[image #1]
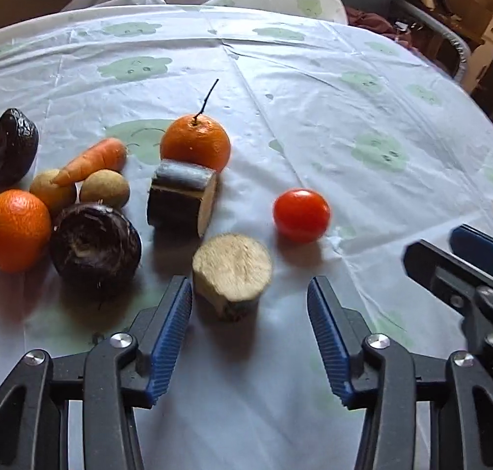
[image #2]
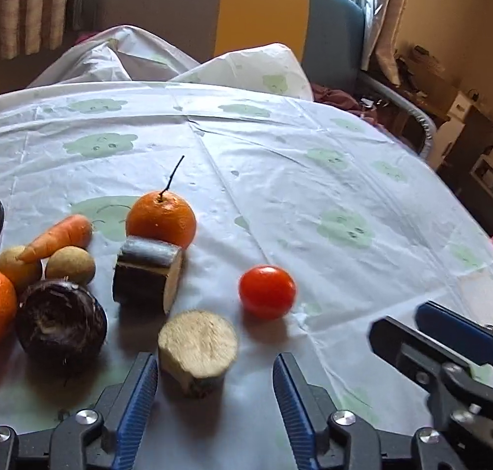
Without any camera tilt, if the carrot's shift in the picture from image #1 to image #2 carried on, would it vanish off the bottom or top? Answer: bottom
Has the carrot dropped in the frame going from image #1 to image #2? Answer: yes
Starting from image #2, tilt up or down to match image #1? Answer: down
